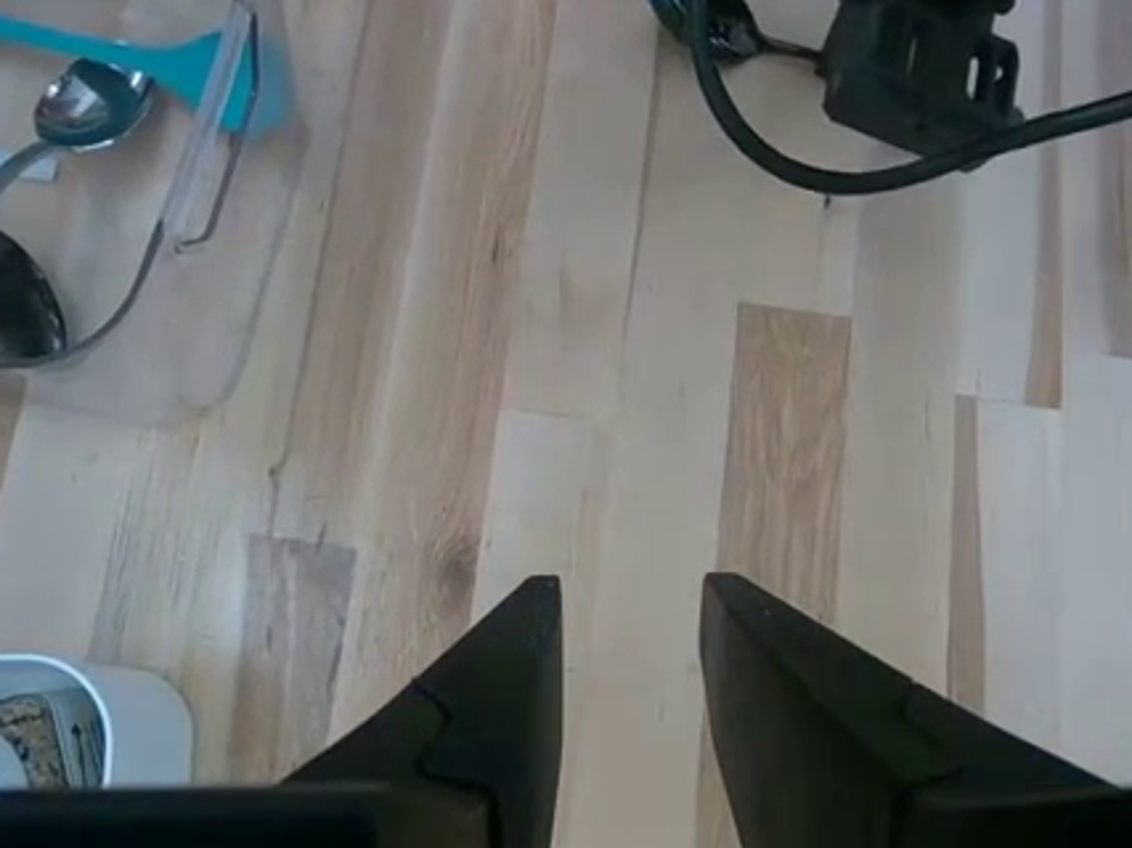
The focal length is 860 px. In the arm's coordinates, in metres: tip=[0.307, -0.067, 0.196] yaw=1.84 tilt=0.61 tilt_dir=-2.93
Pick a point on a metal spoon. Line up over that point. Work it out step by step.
Metal spoon: at (96, 102)
Going straight down, the gripper lands at: (572, 665)
Gap right in the picture ~ -0.179 m
Gap up in the picture ~ 0.203 m
Picture right, in the arm's axes = (cos(yaw), sin(yaw)) = (cos(1.84), sin(1.84)) = (-0.266, 0.964)
Picture up, in the arm's axes = (-sin(yaw), cos(yaw)) = (-0.964, -0.266)
Move = gap right * picture right + gap up * picture up = -0.179 * (-0.266, 0.964) + 0.203 * (-0.964, -0.266) = (-0.148, -0.227) m
New position = tip + move = (0.307, -0.067) + (-0.148, -0.227) = (0.159, -0.294) m
Length of the move = sqrt((-0.148)**2 + (-0.227)**2) = 0.271 m
Lined up already (within 0.02 m)? 0.271 >= 0.02, so no
